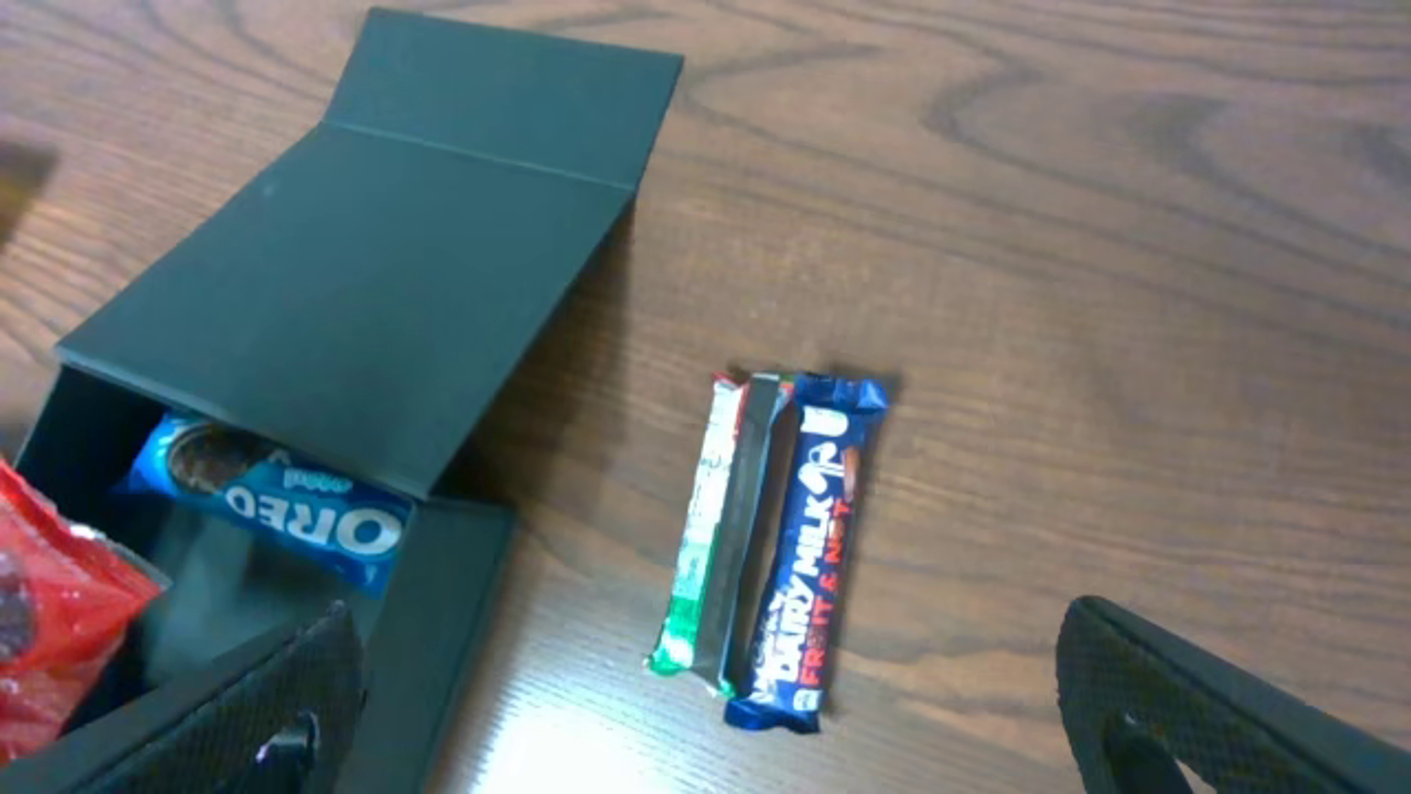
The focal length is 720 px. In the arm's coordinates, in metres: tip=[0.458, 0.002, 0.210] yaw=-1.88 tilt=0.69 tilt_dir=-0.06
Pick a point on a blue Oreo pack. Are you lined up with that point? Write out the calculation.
Blue Oreo pack: pixel (208, 464)
Spot straight below the gripper: (801, 594)
Offset right in the image: about -0.267 m
Offset up in the image: about 0.054 m
Image right, in the arm's axes = (cos(yaw), sin(yaw)) = (cos(-1.88), sin(-1.88)) = (-0.304, -0.953)
Image up, in the arm's axes = (-sin(yaw), cos(yaw)) = (0.953, -0.304)
Move = offset right * image right + offset up * image up = -0.267 * (-0.304, -0.953) + 0.054 * (0.953, -0.304) = (0.133, 0.238) m
Target = tip + move = (0.458, 0.002) + (0.133, 0.238) = (0.591, 0.240) m
Distance to move = sqrt(0.133^2 + 0.238^2) = 0.273 m
Lined up (within 0.02 m)? 0.273 >= 0.02, so no
